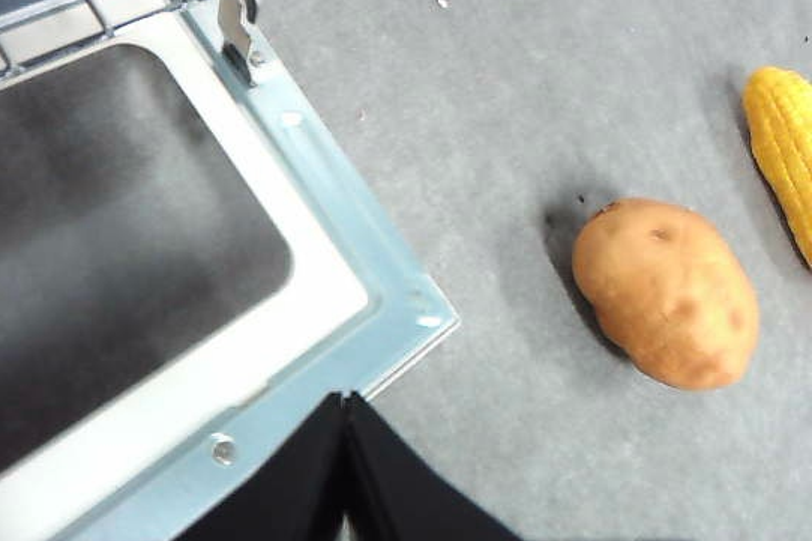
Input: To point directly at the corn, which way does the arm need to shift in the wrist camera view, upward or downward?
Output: up
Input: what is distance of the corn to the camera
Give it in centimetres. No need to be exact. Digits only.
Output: 38
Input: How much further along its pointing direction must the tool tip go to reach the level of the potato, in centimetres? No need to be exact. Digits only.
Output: 16
